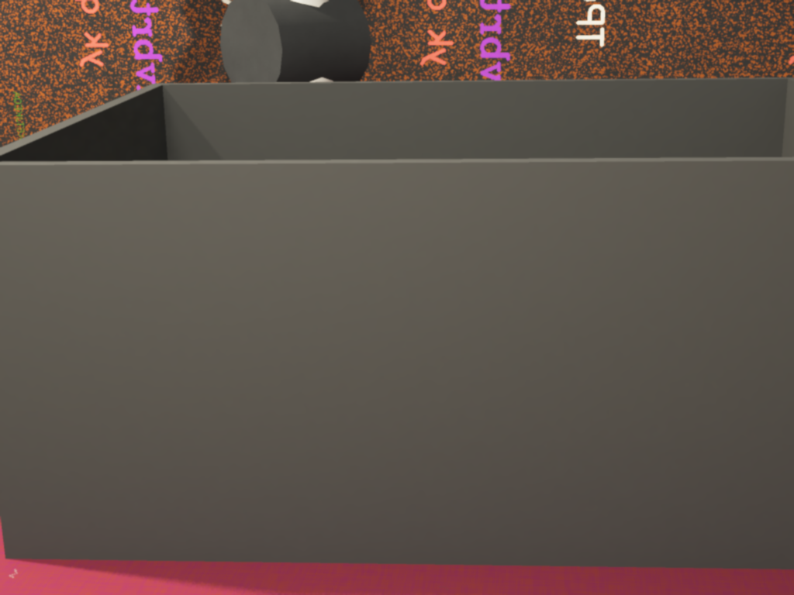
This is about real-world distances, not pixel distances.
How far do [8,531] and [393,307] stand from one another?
0.635ft

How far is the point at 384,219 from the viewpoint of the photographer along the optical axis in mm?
454

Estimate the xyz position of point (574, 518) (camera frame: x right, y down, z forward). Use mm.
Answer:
(73, 91, 485)

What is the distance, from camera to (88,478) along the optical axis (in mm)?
491

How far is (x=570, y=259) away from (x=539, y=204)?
0.082 feet

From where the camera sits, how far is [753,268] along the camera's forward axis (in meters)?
0.451

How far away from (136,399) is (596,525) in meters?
0.196

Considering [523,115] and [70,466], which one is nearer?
[70,466]

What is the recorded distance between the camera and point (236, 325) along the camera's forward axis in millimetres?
469

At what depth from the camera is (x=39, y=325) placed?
47.3 centimetres

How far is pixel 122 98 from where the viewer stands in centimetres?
66.6

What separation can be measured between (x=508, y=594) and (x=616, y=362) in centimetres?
10.2

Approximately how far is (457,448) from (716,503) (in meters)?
0.108

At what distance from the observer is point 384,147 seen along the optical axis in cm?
74.0

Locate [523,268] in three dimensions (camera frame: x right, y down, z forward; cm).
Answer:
(4.9, -1.1, 45.6)

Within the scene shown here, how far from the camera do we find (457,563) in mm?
493

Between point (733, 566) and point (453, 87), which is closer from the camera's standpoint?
point (733, 566)

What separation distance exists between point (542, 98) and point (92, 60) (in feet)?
2.058

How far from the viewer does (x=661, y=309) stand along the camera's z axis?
45.8 centimetres

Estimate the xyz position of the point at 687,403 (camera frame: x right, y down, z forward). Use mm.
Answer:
(115, 42, 468)
